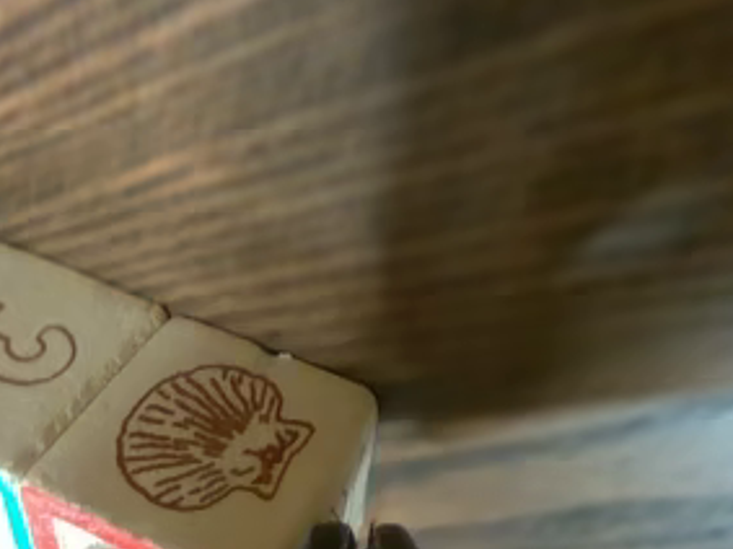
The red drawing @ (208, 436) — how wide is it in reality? About 1.9 cm.
